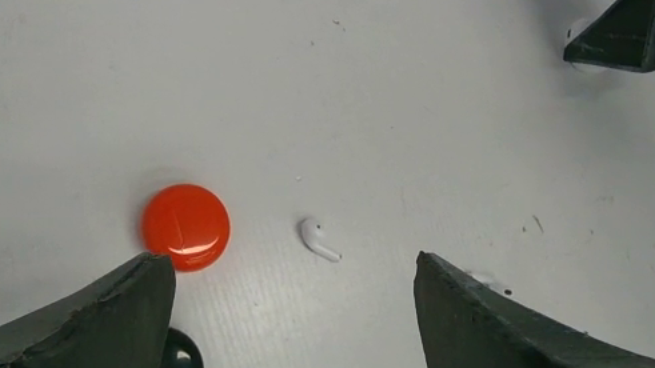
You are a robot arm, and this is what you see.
Euclidean distance, fingertips → the white earbud at (311, 230) (meters)?
0.17 m
